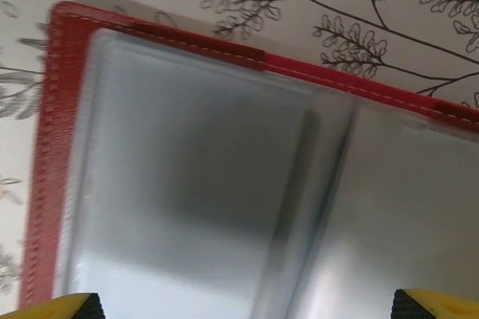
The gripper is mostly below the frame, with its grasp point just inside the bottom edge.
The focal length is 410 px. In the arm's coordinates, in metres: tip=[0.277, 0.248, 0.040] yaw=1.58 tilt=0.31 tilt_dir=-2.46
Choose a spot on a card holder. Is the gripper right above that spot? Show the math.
Card holder: at (209, 228)
Spot straight below the gripper: (260, 275)
Offset right in the image ≈ -0.014 m
Offset up in the image ≈ 0.013 m
Image right, in the arm's axes = (cos(yaw), sin(yaw)) = (cos(1.58), sin(1.58)) = (-0.009, 1.000)
Image up, in the arm's axes = (-sin(yaw), cos(yaw)) = (-1.000, -0.009)
Move = offset right × image right + offset up × image up = -0.014 × (-0.009, 1.000) + 0.013 × (-1.000, -0.009) = (-0.013, -0.014) m
New position = tip + move = (0.277, 0.248) + (-0.013, -0.014) = (0.264, 0.234) m
Distance to move = √((-0.013)² + (-0.014)²) = 0.019 m
Lined up (within 0.02 m)? 0.019 < 0.02, so yes
